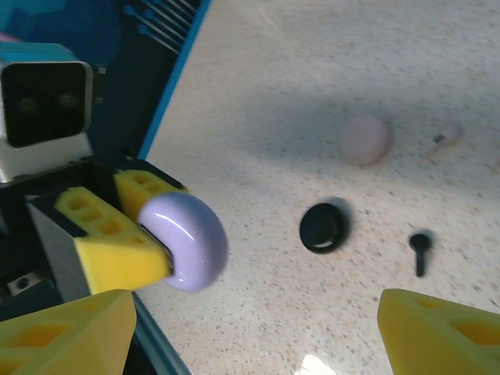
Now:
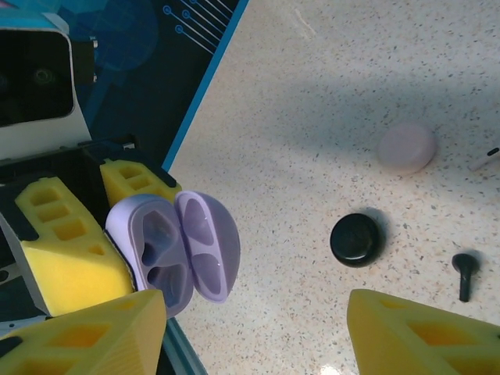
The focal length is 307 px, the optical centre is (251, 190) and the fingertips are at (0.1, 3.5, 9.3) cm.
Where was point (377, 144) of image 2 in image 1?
[339, 137]
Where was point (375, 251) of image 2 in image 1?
[340, 238]
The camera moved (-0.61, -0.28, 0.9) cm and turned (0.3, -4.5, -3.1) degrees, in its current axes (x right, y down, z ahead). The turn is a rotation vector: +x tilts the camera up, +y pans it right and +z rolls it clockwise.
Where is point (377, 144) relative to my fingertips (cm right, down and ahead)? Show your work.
In image 1: (339, 137)
Lens distortion: small
Corrected for the turn = (339, 137) rotated by (-0.3, 4.5, 3.1) degrees = (368, 143)
Disparity in x = 368 - 377 = -9 px, too small to triangulate
Depth by eye ≈ 28.6 cm
Right of the camera ≈ 11.9 cm
Down from the camera ≈ -4.3 cm
Offset = (right, down, depth) - fingertips = (11.9, -4.3, 28.6) - (0.1, 3.5, 9.3) = (11.8, -7.8, 19.3) cm
Would closing now pinch that exact spot? no
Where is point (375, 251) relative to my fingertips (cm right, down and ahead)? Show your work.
In image 1: (340, 238)
Lens distortion: small
Corrected for the turn = (340, 238) rotated by (-0.3, 4.5, 3.1) degrees = (364, 246)
Disparity in x = 364 - 375 = -11 px
Pixels from centre = 364 - 251 = 113 px
Depth = (focal length * move right - pixels from centre * move ahead) / disparity = (307 * (-0.61) - 113 * 0.9) / (-11) = (-187.27 - 101.7) / (-11) = -288.97 / (-11) = 26.3 cm
Right of the camera = (x - centre x) * depth / focal length = (375 - 251) * 26.3 / 307 = 10.6 cm
Down from the camera = (y - centre y) * depth / focal length = (251 - 190) * 26.3 / 307 = 5.2 cm
Offset = (right, down, depth) - fingertips = (10.6, 5.2, 26.3) - (0.1, 3.5, 9.3) = (10.5, 1.7, 17.0) cm
Would closing now pinch that exact spot? no
